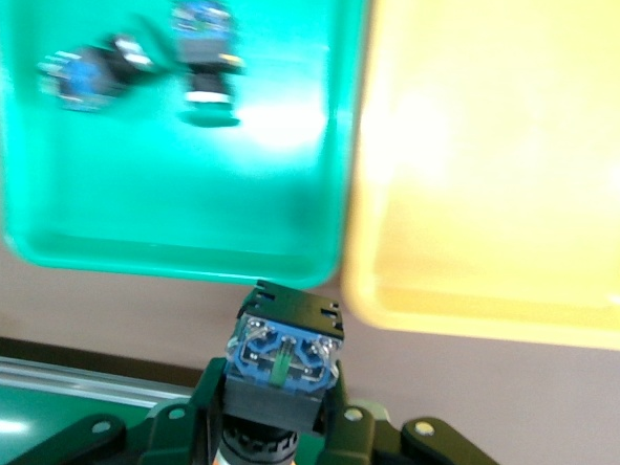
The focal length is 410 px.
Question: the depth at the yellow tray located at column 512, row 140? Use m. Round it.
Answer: ~0.31 metres

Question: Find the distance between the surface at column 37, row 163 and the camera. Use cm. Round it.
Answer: ~31 centimetres

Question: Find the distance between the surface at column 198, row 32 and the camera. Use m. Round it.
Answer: ~0.27 metres

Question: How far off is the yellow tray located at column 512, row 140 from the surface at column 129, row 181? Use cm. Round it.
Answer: ~30 centimetres

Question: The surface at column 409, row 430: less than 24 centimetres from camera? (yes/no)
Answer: yes

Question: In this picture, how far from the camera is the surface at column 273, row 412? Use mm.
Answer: ~130 millimetres

